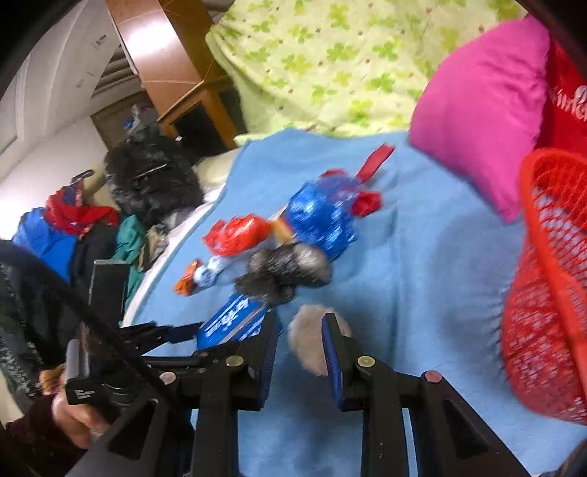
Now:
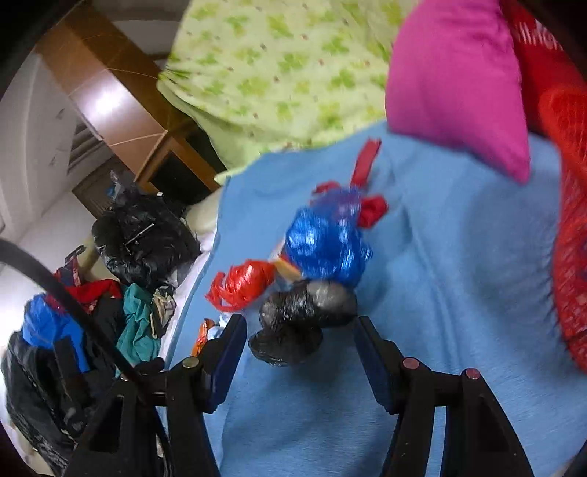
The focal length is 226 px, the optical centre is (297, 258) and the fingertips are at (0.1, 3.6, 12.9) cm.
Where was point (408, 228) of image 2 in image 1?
[393, 226]
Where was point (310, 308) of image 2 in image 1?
[291, 264]
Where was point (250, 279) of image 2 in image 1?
[248, 230]
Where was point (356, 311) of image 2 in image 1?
[329, 279]
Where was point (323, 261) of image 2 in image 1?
[314, 229]
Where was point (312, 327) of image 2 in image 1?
[289, 282]
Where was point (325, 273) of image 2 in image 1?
[313, 239]
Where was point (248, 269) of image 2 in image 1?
[249, 221]
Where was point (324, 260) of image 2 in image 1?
[314, 228]
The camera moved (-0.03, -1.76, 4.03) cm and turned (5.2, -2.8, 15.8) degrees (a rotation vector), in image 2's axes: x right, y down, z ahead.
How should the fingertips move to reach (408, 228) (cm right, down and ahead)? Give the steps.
Match in image 1: (393, 226)
Lens distortion: too large to triangulate
Depth ≈ 23.5 cm
Right of the camera ≈ 12.8 cm
Down from the camera ≈ -3.5 cm
Offset = (right, down, depth) − fingertips = (12.8, -3.5, 23.5) − (0.1, 3.6, 12.9) = (12.7, -7.1, 10.6) cm
Between the fingers? no
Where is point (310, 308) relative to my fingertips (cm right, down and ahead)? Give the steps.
Match in image 1: (291, 264)
Lens distortion: small
Corrected for the turn = (291, 264) rotated by (-5.2, 2.8, -15.8) degrees = (307, 284)
Shift in y = 284 − 308 = -24 px
Pixels from centre = 284 − 258 = 26 px
Depth = (focal length × move down − pixels from centre × move ahead) / shift = (226 × (-1.76) − 26 × 4.03) / (-24) = (-397.76 − 104.78) / (-24) = -502.54 / (-24) = 20.9 cm
Right of the camera = (x − centre x) × depth / focal length = (310 − 297) × 20.9 / 226 = 1.2 cm
Down from the camera = (y − centre y) × depth / focal length = (308 − 258) × 20.9 / 226 = 4.6 cm
Offset = (right, down, depth) − fingertips = (1.2, 4.6, 20.9) − (0.1, 3.6, 12.9) = (1.1, 1.0, 8.0) cm
Between the fingers? no
